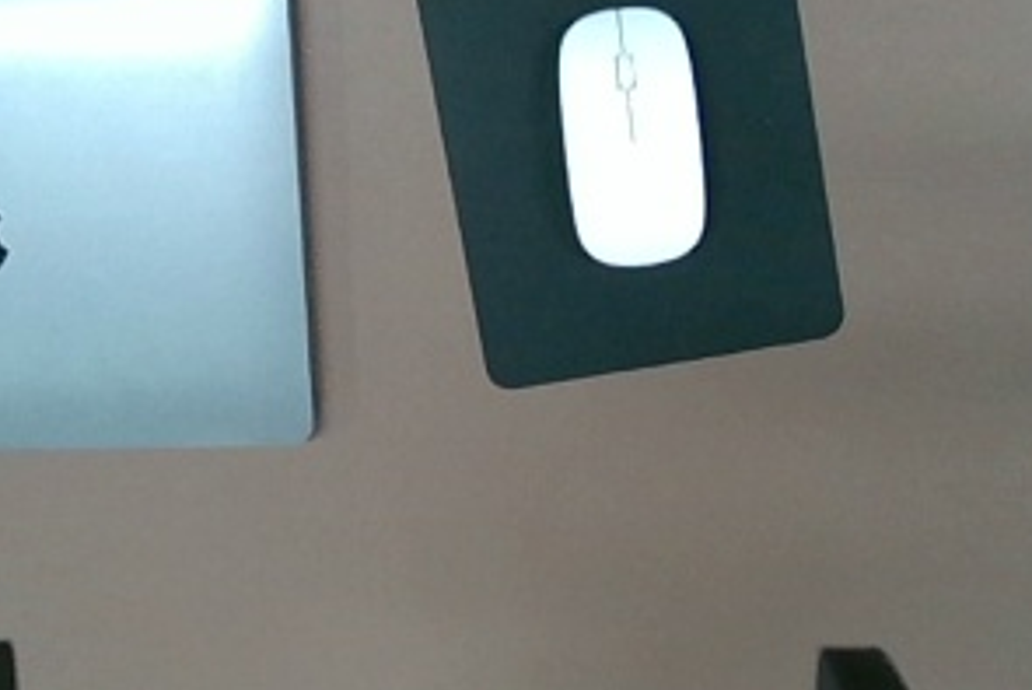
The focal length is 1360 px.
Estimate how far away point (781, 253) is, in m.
0.611
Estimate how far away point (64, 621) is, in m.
0.653
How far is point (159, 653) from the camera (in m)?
0.653
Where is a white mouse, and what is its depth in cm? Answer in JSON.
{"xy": [624, 57], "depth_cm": 57.6}
